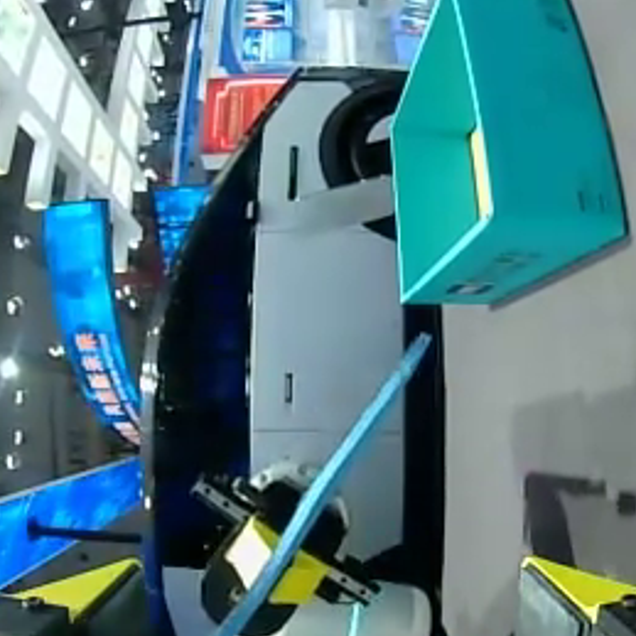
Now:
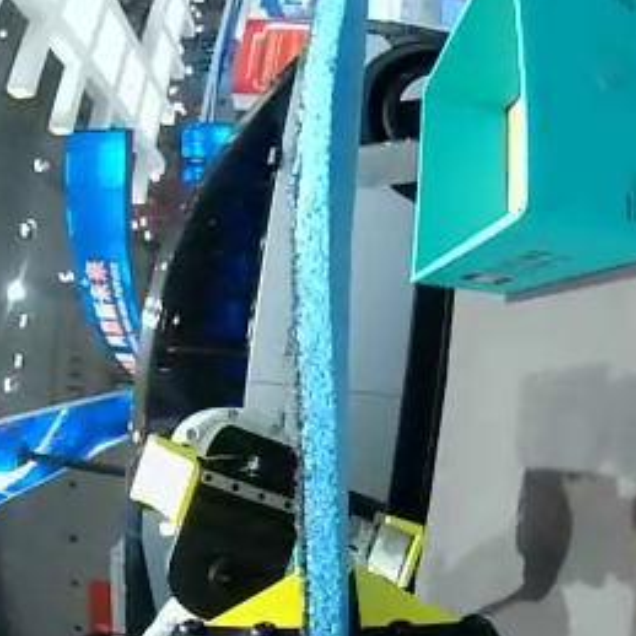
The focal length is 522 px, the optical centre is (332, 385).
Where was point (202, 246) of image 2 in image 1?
[190, 307]
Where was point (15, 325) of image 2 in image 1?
[12, 402]
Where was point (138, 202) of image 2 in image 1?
[120, 271]
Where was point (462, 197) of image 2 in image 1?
[437, 218]
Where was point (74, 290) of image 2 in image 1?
[66, 364]
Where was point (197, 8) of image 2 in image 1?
[158, 73]
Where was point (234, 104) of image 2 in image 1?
[204, 165]
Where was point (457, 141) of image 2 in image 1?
[426, 169]
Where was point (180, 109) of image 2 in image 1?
[151, 175]
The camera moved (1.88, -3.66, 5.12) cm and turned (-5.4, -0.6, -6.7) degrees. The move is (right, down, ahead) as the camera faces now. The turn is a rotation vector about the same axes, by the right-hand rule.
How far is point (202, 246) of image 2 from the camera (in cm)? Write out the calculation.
In image 1: (190, 307)
Lens distortion: small
Corrected for the turn = (190, 307) rotated by (5.4, 0.6, 6.7) degrees = (206, 240)
Parallax in y = 240 - 246 = -6 px, too small to triangulate
Estimated depth: about 256.8 cm
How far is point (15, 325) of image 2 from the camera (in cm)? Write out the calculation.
In image 1: (12, 402)
Lens distortion: too large to triangulate
Estimated depth: about 580.2 cm
